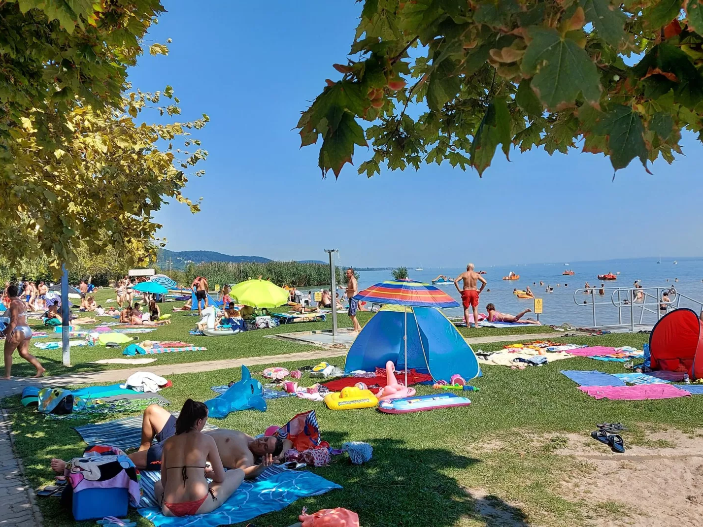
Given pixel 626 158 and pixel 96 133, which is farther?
pixel 96 133

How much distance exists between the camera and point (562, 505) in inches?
170

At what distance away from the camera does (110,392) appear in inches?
336

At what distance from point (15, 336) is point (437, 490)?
29.8 ft

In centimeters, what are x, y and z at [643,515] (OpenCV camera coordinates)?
(238, 205, 417)

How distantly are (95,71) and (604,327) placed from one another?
16085 mm

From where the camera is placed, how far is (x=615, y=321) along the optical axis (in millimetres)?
22941

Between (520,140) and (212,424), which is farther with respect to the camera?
(212,424)

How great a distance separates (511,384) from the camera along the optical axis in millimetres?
8736

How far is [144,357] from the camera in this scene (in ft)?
41.1

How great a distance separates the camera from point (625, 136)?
1.55 meters

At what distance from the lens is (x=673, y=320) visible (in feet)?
30.4

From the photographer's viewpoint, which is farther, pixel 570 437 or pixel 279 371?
pixel 279 371

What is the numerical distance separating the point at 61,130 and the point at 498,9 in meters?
5.12

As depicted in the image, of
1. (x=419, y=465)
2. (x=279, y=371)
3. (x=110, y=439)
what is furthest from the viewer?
(x=279, y=371)

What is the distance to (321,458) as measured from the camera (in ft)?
17.3

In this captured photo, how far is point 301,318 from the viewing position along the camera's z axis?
64.6 ft

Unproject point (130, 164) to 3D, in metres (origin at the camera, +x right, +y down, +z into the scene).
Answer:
(-2.94, -1.31, 6.68)

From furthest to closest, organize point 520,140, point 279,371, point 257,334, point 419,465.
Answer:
point 257,334, point 279,371, point 419,465, point 520,140

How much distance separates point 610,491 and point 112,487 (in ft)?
14.2

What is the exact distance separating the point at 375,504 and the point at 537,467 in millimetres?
1878

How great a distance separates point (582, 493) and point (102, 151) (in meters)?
6.52

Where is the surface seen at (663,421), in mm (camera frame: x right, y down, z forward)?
(3992, 2020, 6558)
